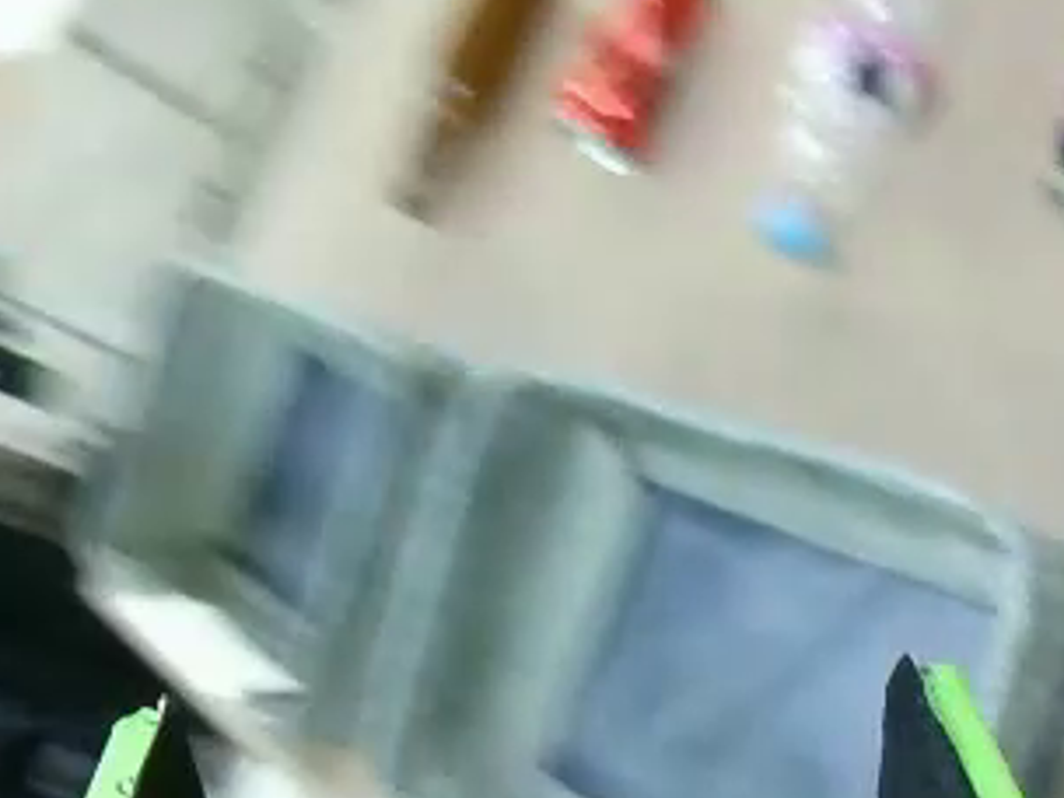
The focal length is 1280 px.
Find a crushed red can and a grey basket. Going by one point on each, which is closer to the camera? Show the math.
Crushed red can: at (621, 82), depth ≈ 71.1 cm
Grey basket: at (568, 502), depth ≈ 62.8 cm
Compare the depths: 62.8 < 71.1
Answer: grey basket
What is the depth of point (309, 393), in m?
0.87
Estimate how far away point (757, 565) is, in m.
0.58
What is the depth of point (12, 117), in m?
1.83
